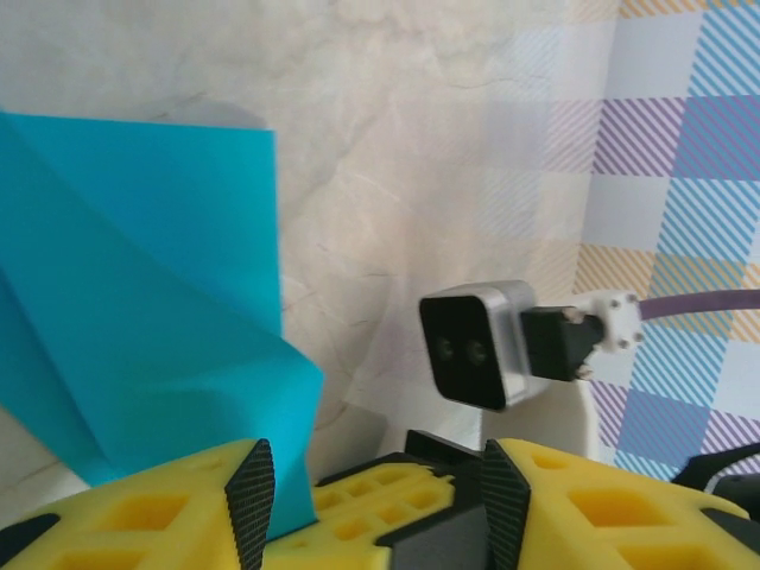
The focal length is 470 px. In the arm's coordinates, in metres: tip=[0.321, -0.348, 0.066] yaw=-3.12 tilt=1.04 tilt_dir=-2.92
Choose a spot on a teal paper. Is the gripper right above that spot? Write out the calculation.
Teal paper: at (151, 359)
Where the gripper would land: (238, 410)
Error right in the image ≈ -0.017 m
Error up in the image ≈ 0.019 m
Image right, in the arm's axes = (cos(yaw), sin(yaw)) = (cos(-3.12), sin(-3.12)) = (-1.000, -0.022)
Image up, in the arm's axes = (-sin(yaw), cos(yaw)) = (0.022, -1.000)
Move = error right × image right + error up × image up = -0.017 × (-1.000, -0.022) + 0.019 × (0.022, -1.000) = (0.017, -0.019) m
Goal = tip + move = (0.321, -0.348) + (0.017, -0.019) = (0.338, -0.367) m
Length of the move = √(0.017² + (-0.019)²) = 0.025 m
Lined up (within 0.02 m)? 0.025 ≥ 0.02, so no
